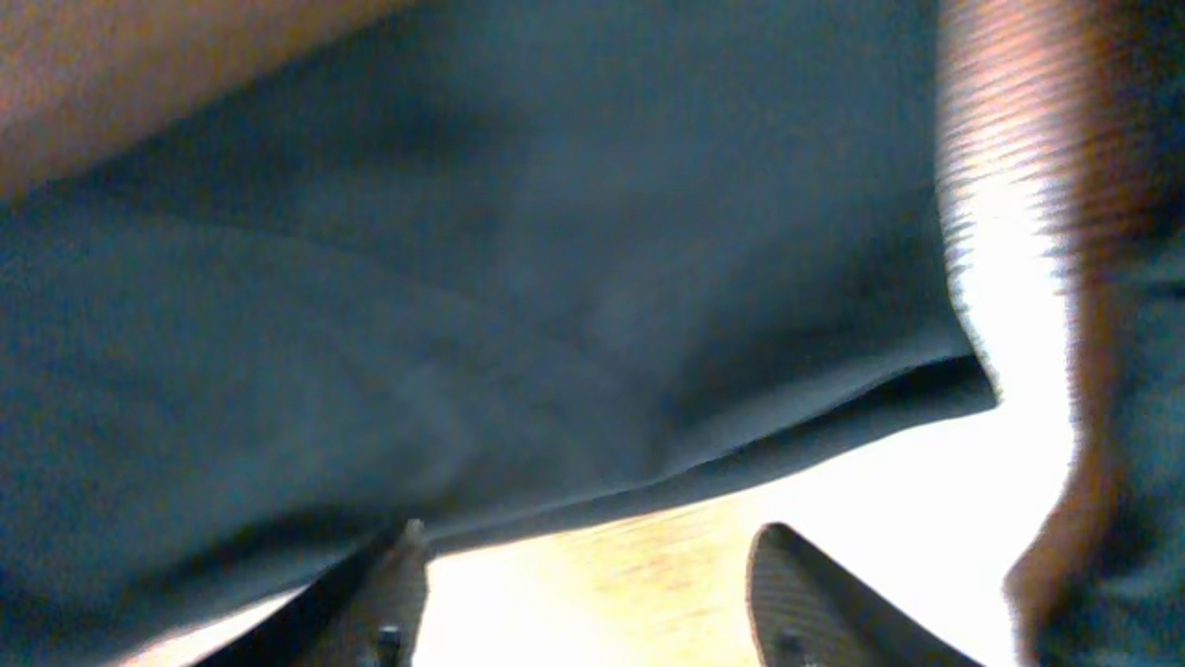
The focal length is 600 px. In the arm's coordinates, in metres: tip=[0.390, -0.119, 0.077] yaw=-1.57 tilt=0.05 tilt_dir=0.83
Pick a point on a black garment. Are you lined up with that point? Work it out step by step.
Black garment: pixel (504, 289)
Going straight down, the gripper lands at: (600, 341)
Gap right in the image ~ -0.027 m
Gap up in the image ~ 0.015 m
Image right, in the arm's axes = (cos(yaw), sin(yaw)) = (cos(-1.57), sin(-1.57)) = (0.001, -1.000)
Image up, in the arm's axes = (-sin(yaw), cos(yaw)) = (1.000, 0.001)
Move = gap right * image right + gap up * image up = -0.027 * (0.001, -1.000) + 0.015 * (1.000, 0.001) = (0.015, 0.027) m
Target = tip + move = (0.390, -0.119) + (0.015, 0.027) = (0.405, -0.092) m
Distance to move = sqrt(0.015**2 + 0.027**2) = 0.031 m
Lined up (within 0.02 m)? 0.031 >= 0.02, so no
